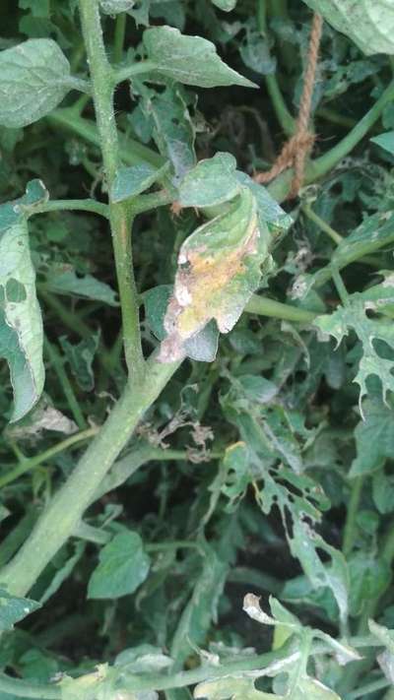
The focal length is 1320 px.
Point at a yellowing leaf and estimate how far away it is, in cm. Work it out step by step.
Position in the image: (217, 275)
Edges: (167, 361), (254, 198)
Size in the image = √((254 − 167)² + (361 − 198)²) = 185 px
Actual size ≈ 5.9 cm
Distance = focal length × actual size ÷ size in the image = 1320 × 5.9 ÷ 185 = 42.1 cm
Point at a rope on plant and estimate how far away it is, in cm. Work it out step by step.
Position in the image: (301, 127)
Edges: (288, 198), (321, 17)
Size in the image = √((321 − 288)² + (198 − 17)²) = 184 px
Actual size ≈ 7.9 cm
Distance = focal length × actual size ÷ size in the image = 1320 × 7.9 ÷ 184 = 56.7 cm
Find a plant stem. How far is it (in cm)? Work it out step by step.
Position in the image: (94, 138)
Edges: (50, 113), (164, 163)
Size in the image = √((164 − 50)² + (163 − 113)²) = 124 px
Actual size ≈ 5.1 cm
Distance = focal length × actual size ÷ size in the image = 1320 × 5.1 ÷ 124 = 54.3 cm
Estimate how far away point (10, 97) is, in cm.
43.7
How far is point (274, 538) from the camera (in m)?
0.751
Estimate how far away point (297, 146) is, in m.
0.563
